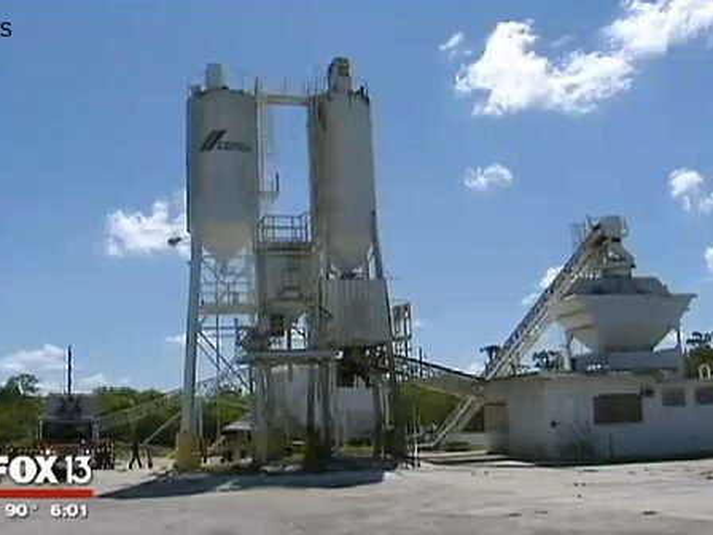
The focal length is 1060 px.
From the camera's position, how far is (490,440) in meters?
52.6

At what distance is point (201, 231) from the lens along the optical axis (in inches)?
1628

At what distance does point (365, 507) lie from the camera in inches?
877

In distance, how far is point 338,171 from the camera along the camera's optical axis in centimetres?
4416

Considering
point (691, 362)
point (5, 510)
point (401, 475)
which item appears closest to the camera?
point (5, 510)

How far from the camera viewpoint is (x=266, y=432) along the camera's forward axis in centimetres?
4127

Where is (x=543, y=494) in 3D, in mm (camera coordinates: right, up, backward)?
(4266, -5179, -24304)

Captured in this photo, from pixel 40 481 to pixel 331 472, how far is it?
2183 cm

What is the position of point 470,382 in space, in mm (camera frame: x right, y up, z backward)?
(5338, -5420, -49853)

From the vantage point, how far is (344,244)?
4389 centimetres

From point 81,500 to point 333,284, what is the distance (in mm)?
19001

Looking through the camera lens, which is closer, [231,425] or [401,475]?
[401,475]

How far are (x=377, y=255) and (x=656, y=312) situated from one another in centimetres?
1311

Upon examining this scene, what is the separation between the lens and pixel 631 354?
46.4 m

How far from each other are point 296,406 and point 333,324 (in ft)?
52.0

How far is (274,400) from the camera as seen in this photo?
43.9m

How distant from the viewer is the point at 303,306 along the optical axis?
42136 mm

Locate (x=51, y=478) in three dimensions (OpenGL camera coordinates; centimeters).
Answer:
(-440, -305, -1509)

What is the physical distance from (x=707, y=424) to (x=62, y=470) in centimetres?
3143

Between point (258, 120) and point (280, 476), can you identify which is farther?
point (258, 120)

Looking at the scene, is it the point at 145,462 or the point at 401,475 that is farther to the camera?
the point at 145,462

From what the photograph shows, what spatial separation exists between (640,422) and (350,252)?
1389 centimetres

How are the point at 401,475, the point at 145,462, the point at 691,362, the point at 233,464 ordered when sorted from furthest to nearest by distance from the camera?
1. the point at 691,362
2. the point at 145,462
3. the point at 233,464
4. the point at 401,475
